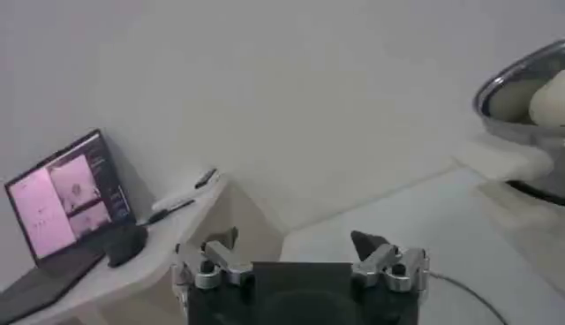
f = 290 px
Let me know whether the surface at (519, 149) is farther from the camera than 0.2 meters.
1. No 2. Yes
2
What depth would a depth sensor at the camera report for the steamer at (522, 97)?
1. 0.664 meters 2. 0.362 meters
2
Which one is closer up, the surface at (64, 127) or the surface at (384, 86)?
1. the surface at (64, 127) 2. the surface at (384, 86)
2
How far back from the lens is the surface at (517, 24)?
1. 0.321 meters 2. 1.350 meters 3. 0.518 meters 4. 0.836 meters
3
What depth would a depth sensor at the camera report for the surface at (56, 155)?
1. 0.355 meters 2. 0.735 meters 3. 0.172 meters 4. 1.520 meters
2
